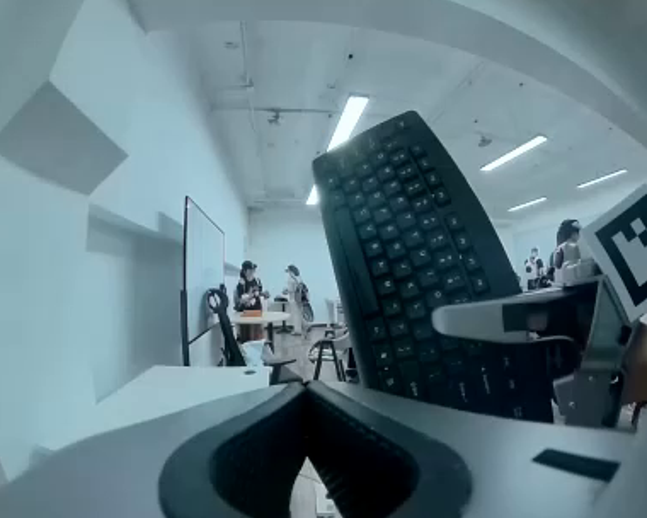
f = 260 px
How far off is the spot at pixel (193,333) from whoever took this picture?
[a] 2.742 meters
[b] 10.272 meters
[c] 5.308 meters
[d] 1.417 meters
[d]
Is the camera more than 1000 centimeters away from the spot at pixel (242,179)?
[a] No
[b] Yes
[a]
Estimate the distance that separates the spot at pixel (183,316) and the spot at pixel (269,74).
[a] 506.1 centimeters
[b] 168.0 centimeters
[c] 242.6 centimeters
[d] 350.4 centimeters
[c]
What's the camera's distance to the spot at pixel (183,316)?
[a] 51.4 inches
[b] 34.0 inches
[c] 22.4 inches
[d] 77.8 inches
[a]
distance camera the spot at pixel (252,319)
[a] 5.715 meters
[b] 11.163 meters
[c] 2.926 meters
[c]
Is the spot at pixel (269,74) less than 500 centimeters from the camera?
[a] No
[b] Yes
[b]
